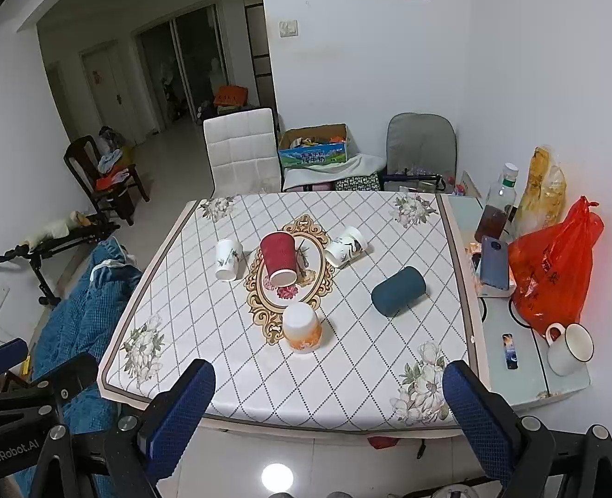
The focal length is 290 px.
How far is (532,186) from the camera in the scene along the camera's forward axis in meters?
0.636

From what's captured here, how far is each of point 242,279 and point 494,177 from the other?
1.104 metres

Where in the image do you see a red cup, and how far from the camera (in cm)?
(279, 259), 68.9 cm

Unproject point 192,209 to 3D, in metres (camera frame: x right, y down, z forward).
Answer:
(-0.417, -0.153, 0.988)

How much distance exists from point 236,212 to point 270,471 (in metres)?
1.050

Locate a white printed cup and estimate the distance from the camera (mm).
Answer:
[347,247], 747 mm

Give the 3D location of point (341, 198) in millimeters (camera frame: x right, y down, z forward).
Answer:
(116, -168, 934)

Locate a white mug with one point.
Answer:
[569,349]

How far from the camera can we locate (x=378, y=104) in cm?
128.7

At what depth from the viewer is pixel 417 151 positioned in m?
1.368

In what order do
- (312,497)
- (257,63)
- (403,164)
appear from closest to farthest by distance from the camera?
1. (312,497)
2. (403,164)
3. (257,63)

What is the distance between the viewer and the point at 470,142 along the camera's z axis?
1.243 m

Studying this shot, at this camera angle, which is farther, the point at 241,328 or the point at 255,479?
the point at 255,479

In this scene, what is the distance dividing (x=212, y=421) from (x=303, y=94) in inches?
55.93

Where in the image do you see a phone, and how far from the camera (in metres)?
(495, 263), 0.610 metres

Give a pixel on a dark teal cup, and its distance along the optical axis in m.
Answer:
(398,291), 0.594 m

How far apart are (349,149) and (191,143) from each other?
2.770 m

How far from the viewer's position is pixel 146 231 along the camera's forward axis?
2181 millimetres

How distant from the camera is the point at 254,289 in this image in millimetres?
701

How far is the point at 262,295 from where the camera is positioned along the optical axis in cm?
68.8

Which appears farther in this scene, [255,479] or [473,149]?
[473,149]

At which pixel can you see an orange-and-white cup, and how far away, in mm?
(302, 326), 529 mm

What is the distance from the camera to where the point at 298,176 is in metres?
1.397
